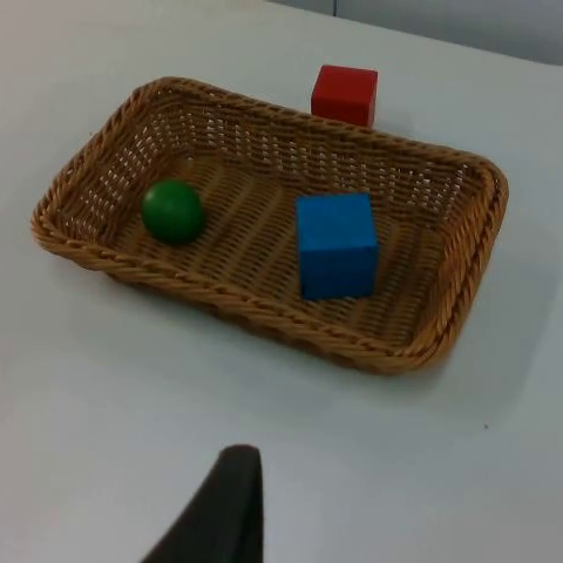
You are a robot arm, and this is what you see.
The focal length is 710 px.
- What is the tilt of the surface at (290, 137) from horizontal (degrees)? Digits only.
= 77
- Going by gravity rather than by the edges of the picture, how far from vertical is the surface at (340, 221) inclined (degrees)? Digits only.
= 89
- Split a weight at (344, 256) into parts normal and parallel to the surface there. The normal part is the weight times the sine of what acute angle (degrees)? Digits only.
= 0
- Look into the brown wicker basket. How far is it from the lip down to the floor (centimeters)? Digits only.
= 6
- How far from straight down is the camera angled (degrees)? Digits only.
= 41
